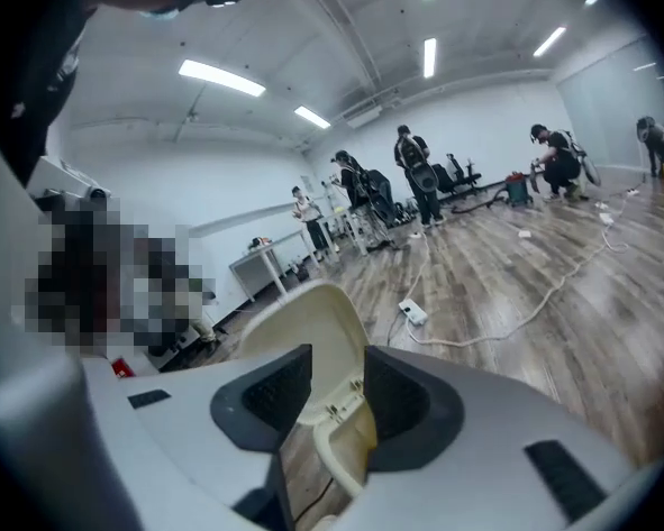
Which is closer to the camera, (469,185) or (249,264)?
(249,264)

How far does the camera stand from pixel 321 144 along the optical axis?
4.58m

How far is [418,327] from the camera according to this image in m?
0.84

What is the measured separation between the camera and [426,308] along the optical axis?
0.94 meters

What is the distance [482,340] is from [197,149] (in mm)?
4126

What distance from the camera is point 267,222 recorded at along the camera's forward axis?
3.40 metres

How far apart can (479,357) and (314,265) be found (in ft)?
9.60

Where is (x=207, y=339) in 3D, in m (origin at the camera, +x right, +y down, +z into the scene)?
(-1.460, 0.870, 1.638)

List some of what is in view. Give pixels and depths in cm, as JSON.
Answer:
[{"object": "lid", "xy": [308, 326], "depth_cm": 23.7}, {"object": "power strip", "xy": [411, 313], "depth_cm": 90.4}]

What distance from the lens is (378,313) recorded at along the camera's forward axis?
1123mm

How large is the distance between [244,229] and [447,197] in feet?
16.21

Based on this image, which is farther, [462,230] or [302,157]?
[302,157]

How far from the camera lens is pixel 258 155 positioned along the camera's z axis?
3332 mm

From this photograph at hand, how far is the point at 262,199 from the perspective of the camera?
3304 millimetres

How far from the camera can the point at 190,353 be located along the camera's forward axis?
5.598 ft

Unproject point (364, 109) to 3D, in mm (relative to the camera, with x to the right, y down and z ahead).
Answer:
(781, -3861, 3218)

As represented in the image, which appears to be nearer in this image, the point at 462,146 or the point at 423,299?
the point at 423,299

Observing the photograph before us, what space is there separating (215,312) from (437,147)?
19.573 feet
